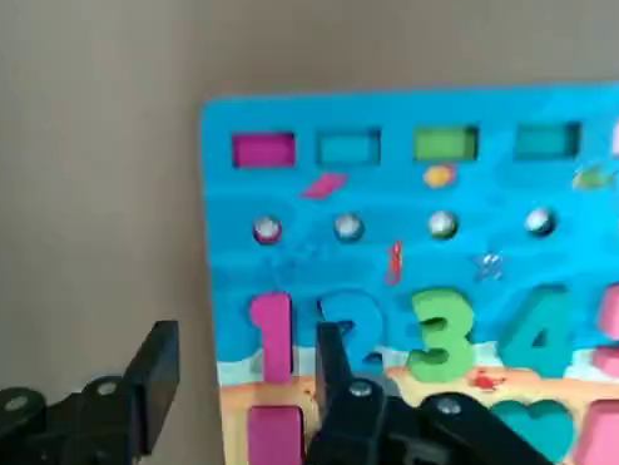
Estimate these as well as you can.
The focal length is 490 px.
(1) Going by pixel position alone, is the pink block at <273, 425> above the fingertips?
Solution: No.
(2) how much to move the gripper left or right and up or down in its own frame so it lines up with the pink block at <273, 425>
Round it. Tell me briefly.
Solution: Shift 1 cm to the right and 5 cm down.
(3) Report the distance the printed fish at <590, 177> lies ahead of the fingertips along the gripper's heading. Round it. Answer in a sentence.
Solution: Projected onto the approach axis, the distance from the fingertips to the printed fish at <590, 177> comes to 3 cm.
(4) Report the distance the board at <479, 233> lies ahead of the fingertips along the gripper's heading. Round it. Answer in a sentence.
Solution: Projected onto the approach axis, the distance from the fingertips to the board at <479, 233> comes to 3 cm.
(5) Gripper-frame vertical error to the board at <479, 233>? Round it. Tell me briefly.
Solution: It's 3 cm up.
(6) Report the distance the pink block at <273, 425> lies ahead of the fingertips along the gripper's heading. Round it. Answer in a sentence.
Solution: Projected onto the approach axis, the distance from the fingertips to the pink block at <273, 425> comes to 3 cm.
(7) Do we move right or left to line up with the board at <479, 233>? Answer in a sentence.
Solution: Relative to my fingers, the board at <479, 233> is on my right.
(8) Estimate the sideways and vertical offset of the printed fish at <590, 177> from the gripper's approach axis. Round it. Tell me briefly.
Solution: Move 12 cm to the right and 5 cm up.
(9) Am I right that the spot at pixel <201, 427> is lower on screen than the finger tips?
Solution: Yes.
